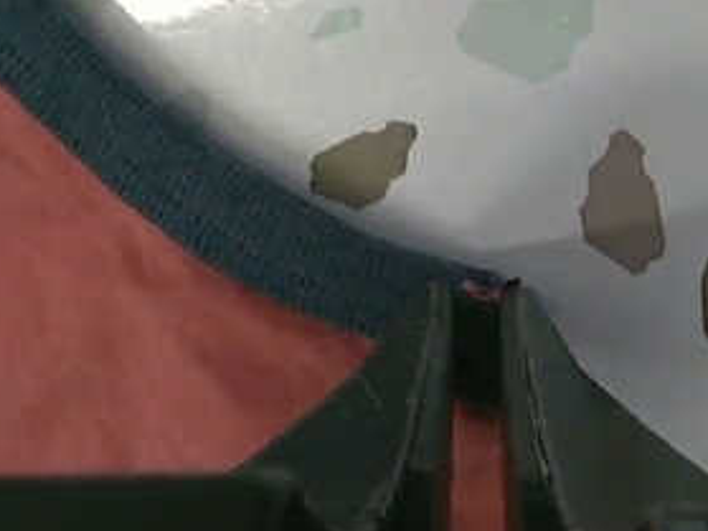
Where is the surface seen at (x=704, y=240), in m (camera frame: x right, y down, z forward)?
(0.050, -0.004, 0.138)

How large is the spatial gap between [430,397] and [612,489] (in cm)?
2.9

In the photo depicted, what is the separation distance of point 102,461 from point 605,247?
9.9 cm

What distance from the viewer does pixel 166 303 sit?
17.5cm

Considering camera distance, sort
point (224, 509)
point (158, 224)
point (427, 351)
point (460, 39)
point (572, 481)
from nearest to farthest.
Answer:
point (224, 509), point (572, 481), point (427, 351), point (460, 39), point (158, 224)

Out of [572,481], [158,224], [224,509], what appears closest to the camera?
[224,509]

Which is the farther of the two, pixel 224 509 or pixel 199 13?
pixel 199 13

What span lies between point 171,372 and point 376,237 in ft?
0.15

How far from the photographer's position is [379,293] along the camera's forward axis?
15.5 cm

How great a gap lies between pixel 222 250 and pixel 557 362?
0.226 ft

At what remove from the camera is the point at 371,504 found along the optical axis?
0.239 feet

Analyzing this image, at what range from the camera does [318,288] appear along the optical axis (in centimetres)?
15.9

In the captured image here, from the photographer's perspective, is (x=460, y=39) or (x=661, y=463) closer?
(x=661, y=463)

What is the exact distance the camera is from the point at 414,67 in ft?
0.48

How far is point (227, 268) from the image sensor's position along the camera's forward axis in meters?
0.16

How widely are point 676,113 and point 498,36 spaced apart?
0.089 ft

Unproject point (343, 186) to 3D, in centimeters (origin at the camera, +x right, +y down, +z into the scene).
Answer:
(-0.1, -1.2, 15.6)

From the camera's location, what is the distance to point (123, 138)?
0.16 meters

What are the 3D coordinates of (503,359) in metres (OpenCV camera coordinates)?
(0.018, 0.011, 0.118)

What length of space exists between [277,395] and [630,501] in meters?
0.10

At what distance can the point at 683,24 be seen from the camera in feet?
0.42

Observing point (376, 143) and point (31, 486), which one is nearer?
point (31, 486)

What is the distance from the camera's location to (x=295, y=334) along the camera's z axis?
0.17 m
